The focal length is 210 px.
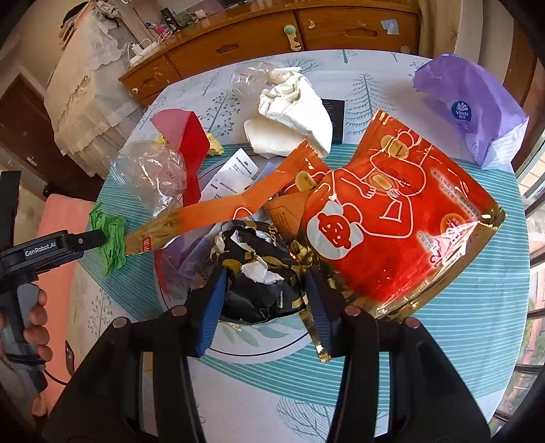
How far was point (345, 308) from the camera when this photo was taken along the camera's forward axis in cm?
7.7

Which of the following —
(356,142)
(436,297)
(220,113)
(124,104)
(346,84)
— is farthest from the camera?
(124,104)

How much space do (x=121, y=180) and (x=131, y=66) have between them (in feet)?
3.215

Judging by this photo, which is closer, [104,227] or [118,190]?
[104,227]

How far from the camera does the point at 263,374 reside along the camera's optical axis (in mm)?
127

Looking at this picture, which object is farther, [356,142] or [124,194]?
[124,194]

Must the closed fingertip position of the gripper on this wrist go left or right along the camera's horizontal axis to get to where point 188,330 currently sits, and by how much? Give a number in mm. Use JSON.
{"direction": "left", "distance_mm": 31}

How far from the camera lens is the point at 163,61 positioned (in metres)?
0.576

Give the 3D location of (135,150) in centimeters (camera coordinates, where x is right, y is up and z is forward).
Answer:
(-12.5, 6.2, 16.6)

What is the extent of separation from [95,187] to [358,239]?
102.08 inches

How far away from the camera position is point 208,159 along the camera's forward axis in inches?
9.39

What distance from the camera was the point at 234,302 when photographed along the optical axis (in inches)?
4.14

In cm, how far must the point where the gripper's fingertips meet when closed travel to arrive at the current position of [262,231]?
2.7

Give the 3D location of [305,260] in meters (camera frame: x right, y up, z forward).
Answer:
(0.025, -0.028, 0.127)

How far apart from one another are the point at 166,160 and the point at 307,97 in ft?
0.424

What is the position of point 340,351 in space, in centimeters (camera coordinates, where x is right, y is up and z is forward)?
(2.7, -4.9, 6.1)

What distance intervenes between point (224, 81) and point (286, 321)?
378 mm

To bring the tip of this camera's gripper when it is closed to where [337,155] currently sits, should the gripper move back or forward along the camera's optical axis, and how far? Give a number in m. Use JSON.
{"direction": "forward", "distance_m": 0.054}

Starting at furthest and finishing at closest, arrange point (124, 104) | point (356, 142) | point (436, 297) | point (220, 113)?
point (124, 104), point (220, 113), point (356, 142), point (436, 297)

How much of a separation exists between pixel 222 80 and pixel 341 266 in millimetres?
375

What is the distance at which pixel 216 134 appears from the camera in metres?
0.255

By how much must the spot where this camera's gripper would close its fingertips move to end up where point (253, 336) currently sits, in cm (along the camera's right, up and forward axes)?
(-1.1, -5.7, 1.4)

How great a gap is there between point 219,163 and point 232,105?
11.2 centimetres

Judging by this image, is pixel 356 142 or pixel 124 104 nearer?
pixel 356 142

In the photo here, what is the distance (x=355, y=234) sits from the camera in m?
0.115

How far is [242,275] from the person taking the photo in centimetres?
10.9

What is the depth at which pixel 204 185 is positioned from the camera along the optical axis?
0.729ft
